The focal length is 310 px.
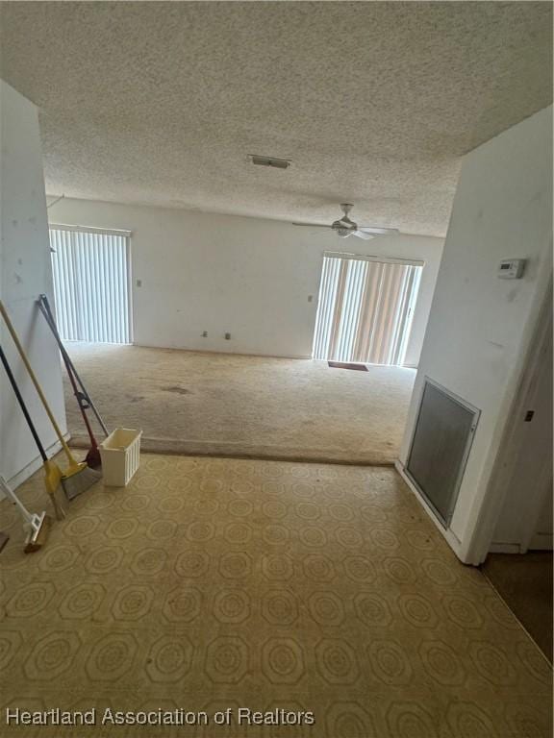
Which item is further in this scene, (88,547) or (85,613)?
(88,547)

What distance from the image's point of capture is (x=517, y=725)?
107 centimetres

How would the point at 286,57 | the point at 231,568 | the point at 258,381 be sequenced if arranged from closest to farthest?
the point at 286,57 → the point at 231,568 → the point at 258,381

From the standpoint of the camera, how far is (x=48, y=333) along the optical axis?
85.6 inches

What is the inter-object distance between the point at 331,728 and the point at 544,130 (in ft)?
8.38

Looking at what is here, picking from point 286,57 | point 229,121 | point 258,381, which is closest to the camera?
point 286,57

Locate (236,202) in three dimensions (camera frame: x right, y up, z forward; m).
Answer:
(-0.54, 2.20, 4.02)

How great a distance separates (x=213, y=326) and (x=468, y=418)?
4520 millimetres

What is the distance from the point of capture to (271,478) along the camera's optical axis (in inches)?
90.6

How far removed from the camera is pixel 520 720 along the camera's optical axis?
1.09 m

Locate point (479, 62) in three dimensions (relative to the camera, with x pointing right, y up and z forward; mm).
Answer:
(808, 1223, 1219)

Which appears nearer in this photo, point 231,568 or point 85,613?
point 85,613

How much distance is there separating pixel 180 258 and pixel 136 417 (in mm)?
3298

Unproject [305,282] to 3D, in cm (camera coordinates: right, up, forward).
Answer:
(50, 153, 543)

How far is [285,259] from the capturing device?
531 centimetres

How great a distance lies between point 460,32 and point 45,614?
108 inches

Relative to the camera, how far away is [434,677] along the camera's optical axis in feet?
3.89

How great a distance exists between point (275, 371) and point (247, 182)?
2.67 meters

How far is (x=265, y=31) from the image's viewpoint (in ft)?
3.81

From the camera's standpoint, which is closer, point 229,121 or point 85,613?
point 85,613

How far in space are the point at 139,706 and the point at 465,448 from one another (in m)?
1.85

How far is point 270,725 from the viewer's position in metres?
1.02

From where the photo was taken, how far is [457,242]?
2.00 m
